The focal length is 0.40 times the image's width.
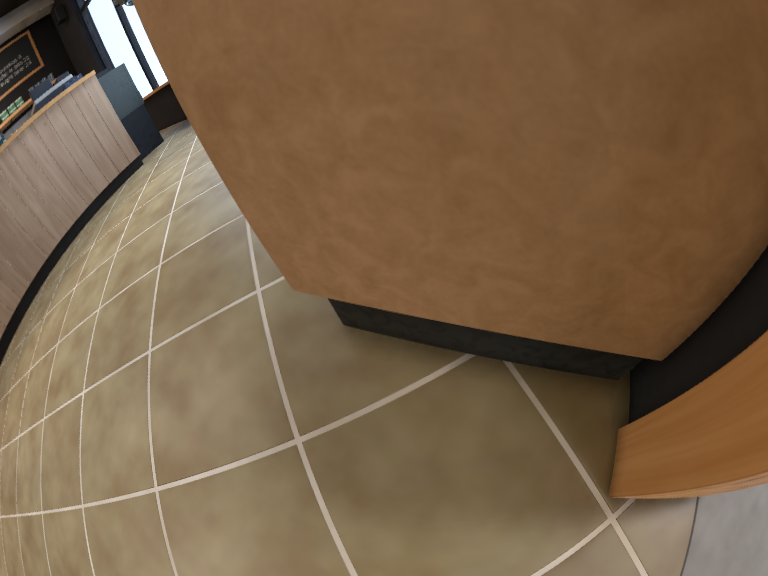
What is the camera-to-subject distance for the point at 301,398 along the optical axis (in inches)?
17.69

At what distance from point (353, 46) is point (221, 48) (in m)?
0.111

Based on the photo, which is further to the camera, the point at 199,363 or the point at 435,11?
the point at 199,363

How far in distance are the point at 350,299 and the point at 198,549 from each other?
49.2 centimetres

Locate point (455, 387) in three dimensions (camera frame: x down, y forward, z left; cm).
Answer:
(14.2, 41.6, -10.2)

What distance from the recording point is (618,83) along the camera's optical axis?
0.104 meters

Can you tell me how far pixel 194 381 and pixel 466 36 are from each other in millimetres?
645

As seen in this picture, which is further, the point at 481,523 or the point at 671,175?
the point at 481,523

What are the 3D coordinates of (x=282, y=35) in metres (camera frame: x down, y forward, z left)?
(-0.165, 0.145, 0.066)

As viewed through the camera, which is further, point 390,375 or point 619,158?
point 390,375

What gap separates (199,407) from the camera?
0.466m

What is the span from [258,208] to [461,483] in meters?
0.415

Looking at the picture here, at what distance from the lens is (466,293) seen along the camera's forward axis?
30.7 centimetres

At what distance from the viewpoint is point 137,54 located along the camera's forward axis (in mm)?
1769

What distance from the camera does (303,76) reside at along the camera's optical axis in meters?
0.170

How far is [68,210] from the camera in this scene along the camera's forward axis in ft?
4.027

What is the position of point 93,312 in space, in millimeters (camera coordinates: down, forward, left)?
(86, 737, 1023)

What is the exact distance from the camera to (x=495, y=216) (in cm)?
21.7

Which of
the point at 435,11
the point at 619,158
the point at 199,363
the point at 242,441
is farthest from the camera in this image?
the point at 199,363

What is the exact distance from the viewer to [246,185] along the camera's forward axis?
28.5cm

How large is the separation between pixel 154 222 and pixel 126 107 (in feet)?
5.809

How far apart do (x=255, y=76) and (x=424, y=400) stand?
424mm

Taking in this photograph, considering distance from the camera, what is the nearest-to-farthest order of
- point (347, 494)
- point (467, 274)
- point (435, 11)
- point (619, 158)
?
1. point (435, 11)
2. point (619, 158)
3. point (467, 274)
4. point (347, 494)
